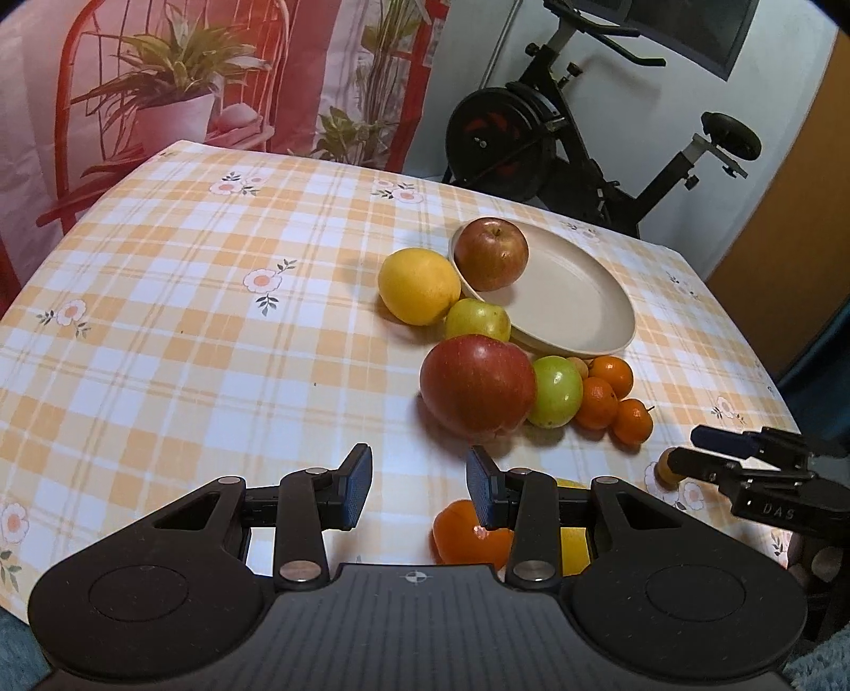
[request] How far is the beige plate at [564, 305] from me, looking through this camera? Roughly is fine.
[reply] Roughly 37 cm.
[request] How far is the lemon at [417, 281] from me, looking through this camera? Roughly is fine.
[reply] Roughly 27 cm.
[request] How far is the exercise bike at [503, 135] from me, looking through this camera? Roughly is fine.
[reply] Roughly 125 cm.
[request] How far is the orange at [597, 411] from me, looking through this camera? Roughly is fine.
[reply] Roughly 26 cm.
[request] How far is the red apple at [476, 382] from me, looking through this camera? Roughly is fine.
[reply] Roughly 21 cm.
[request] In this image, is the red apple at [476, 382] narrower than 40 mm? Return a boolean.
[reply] False
